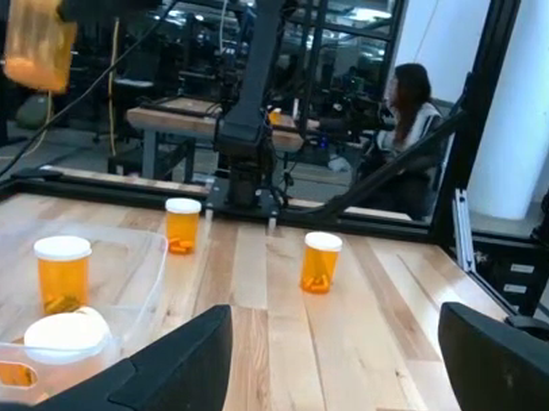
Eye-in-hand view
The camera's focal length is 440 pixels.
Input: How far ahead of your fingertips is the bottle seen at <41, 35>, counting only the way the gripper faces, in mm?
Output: Roughly 255 millimetres ahead of the tips.
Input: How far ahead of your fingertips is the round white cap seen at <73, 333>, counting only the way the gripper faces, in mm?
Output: Roughly 145 millimetres ahead of the tips.
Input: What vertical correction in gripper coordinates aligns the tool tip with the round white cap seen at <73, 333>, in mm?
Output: Go 90 millimetres down.
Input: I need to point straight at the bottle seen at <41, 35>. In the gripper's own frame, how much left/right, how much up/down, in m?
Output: It's 0.202 metres to the left and 0.093 metres up.
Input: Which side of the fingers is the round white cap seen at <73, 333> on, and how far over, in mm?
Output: Roughly 156 millimetres to the left.
